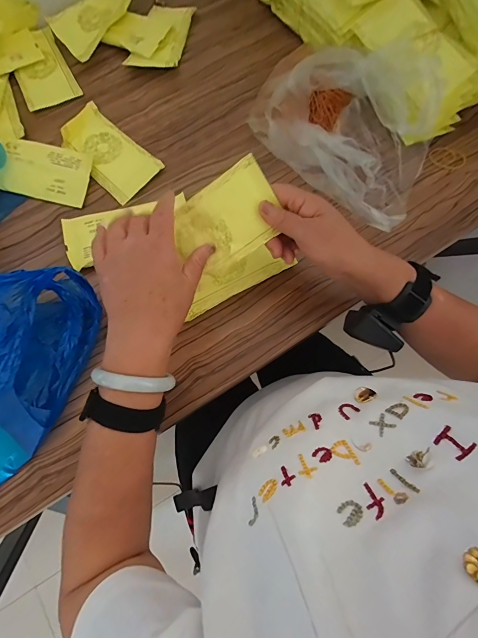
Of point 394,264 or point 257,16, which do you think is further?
point 257,16

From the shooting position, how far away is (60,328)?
439 mm

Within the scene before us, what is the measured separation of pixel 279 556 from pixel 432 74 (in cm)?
50.5

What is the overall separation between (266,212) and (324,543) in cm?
28.8

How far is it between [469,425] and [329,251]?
18.7 centimetres

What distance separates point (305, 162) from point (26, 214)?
403 millimetres

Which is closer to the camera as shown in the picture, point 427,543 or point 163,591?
point 427,543

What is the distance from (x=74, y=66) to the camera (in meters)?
0.571

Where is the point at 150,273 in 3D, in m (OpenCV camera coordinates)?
(-0.077, -0.039, 0.294)

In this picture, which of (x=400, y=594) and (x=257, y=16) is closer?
(x=400, y=594)

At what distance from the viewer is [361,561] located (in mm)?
195

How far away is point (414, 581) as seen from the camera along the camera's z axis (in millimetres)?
176

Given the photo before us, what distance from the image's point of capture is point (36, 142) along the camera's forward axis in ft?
1.666

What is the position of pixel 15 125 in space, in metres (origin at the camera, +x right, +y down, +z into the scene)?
(-0.351, -0.303, 0.535)

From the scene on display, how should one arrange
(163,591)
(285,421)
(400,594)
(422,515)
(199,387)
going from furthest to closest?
(199,387) → (285,421) → (163,591) → (422,515) → (400,594)

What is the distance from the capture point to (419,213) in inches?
18.55

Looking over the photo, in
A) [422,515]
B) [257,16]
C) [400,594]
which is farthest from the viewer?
[257,16]

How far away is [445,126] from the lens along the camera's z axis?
1.662 feet

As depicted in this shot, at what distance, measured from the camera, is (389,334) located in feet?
1.239

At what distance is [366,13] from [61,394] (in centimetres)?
65.8

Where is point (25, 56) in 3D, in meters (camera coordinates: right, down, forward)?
(-0.350, -0.430, 0.560)

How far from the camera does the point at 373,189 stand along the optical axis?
475 millimetres

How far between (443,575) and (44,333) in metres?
0.448
